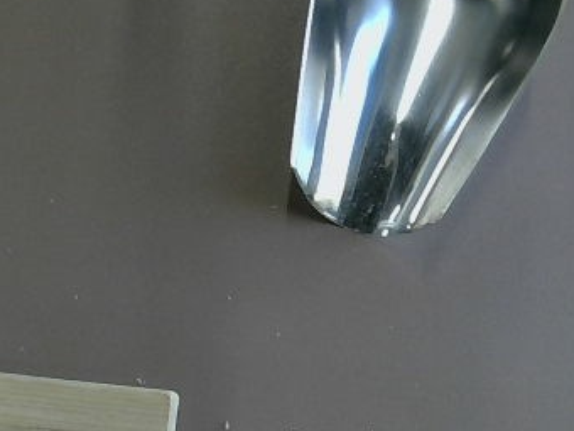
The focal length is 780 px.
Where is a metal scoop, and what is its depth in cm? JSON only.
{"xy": [433, 14], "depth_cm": 32.5}
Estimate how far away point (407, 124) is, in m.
0.326
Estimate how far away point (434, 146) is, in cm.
32.6
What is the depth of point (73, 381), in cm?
33.2
